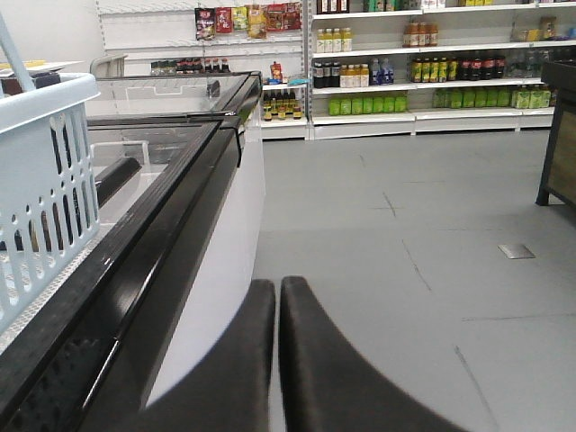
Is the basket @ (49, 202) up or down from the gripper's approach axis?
down

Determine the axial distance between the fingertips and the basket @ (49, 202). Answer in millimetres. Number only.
214

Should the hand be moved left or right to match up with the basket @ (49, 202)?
left

